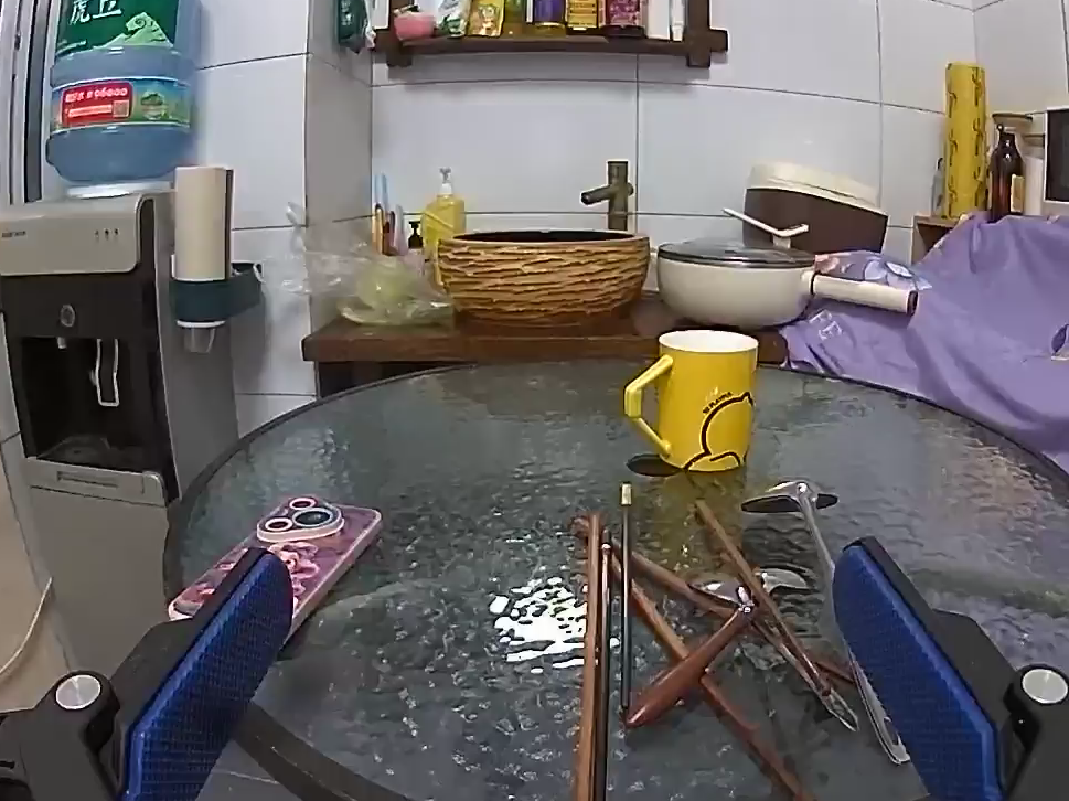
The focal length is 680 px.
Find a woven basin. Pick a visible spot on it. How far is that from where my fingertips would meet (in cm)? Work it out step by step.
Where the fingertips would meet: pixel (564, 530), depth ~ 13.1 cm
Woven basin: pixel (542, 268), depth ~ 107.4 cm
Ahead = object depth - fingertip depth = 107.4 - 13.1 = 94.3 cm
Right of the fingertips ~ -3.7 cm
Down from the fingertips ~ -17.0 cm
Distance = sqrt(ahead**2 + right**2 + down**2) = sqrt(94.3**2 + (-3.7)**2 + (-17.0)**2) = 95.9 cm
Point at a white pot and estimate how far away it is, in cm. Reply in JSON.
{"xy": [733, 280], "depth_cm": 106.4}
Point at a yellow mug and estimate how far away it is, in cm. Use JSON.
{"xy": [697, 401], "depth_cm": 54.2}
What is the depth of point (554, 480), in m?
0.542
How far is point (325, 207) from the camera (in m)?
1.167
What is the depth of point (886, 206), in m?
1.485
